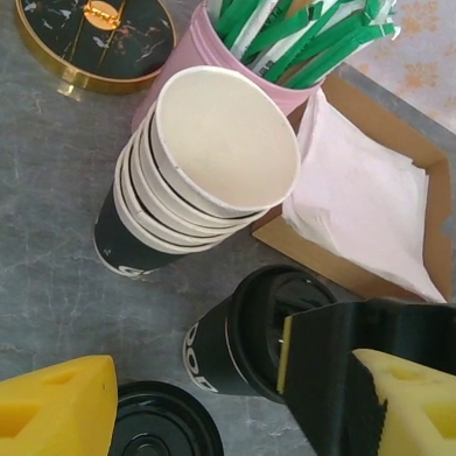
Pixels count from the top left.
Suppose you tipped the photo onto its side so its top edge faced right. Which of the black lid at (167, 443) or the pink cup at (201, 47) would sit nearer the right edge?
the pink cup

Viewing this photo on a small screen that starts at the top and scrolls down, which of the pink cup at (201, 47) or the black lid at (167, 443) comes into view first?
the pink cup

